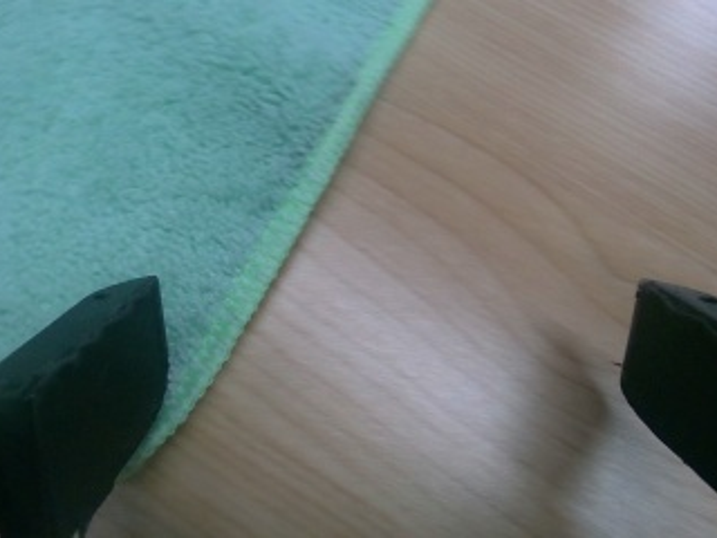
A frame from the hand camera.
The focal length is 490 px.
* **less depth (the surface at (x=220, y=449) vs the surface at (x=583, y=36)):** the surface at (x=220, y=449)
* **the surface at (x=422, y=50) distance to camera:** 13.8 cm
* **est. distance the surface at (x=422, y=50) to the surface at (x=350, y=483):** 11.4 cm
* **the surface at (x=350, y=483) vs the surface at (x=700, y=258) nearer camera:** the surface at (x=350, y=483)
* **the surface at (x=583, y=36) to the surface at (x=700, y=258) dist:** 7.4 cm
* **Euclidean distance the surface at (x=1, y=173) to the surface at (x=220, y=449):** 8.3 cm
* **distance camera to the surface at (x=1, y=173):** 11.3 cm
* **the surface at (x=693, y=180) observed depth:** 12.9 cm
